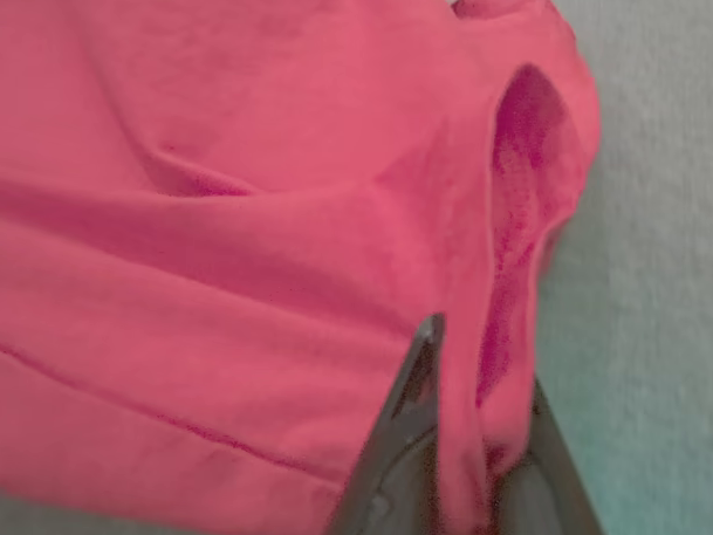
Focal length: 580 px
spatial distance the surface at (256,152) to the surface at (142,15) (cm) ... 5
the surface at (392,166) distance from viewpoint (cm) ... 14
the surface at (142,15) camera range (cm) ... 17
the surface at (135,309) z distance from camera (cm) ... 13
